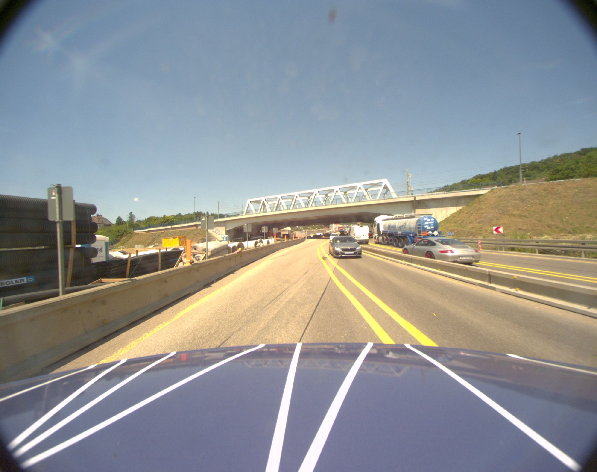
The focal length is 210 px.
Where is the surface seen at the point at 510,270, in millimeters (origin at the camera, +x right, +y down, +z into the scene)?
(8796, 1324, 8726)

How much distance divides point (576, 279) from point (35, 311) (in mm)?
15303

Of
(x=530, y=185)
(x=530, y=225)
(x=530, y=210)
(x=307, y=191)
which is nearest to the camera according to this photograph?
(x=530, y=225)

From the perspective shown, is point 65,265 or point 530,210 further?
point 530,210

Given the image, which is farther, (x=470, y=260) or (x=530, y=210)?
(x=530, y=210)

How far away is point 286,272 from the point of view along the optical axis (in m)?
9.62

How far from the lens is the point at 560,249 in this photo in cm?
1104

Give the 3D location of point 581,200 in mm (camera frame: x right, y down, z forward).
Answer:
(33142, -4480, 24627)

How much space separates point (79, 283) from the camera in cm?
646

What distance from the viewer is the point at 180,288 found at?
17.9ft

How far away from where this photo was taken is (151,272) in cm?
890

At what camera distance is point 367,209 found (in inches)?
1742

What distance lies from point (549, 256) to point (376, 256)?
10453 millimetres

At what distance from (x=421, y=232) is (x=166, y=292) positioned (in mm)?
17722

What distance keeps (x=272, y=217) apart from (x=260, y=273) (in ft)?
154

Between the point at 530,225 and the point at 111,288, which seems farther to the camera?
the point at 530,225

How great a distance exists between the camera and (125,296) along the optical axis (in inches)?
146

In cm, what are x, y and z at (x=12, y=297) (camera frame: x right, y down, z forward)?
(-707, 144, 517)

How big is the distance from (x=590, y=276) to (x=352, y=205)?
37.8m

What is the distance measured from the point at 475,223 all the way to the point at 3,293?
3670cm

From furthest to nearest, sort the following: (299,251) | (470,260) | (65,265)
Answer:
1. (299,251)
2. (470,260)
3. (65,265)

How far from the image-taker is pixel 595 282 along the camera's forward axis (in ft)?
21.2

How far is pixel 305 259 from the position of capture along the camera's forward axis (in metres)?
14.4
